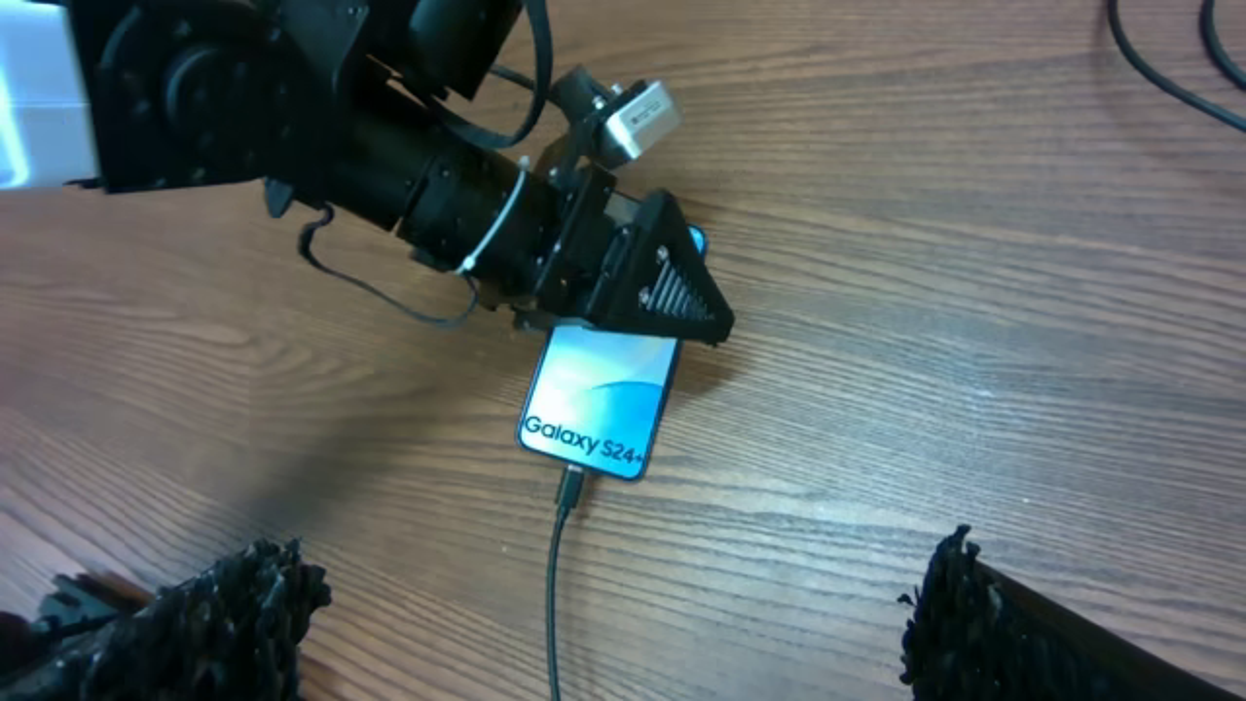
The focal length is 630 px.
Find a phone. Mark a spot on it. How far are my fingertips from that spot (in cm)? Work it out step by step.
Where the fingertips would meet: pixel (616, 580), depth: about 9.5 cm
Phone: pixel (604, 376), depth: about 35.5 cm
Forward = object depth - fingertip depth = 35.5 - 9.5 = 26.0 cm
Right of the fingertips: about -0.7 cm
Down from the fingertips: about -1.9 cm
Straight-line distance = sqrt(forward^2 + right^2 + down^2) = sqrt(26.0^2 + (-0.7)^2 + (-1.9)^2) = 26.1 cm
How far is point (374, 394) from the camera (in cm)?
43.8
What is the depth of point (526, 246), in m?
0.277
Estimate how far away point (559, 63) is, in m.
0.484
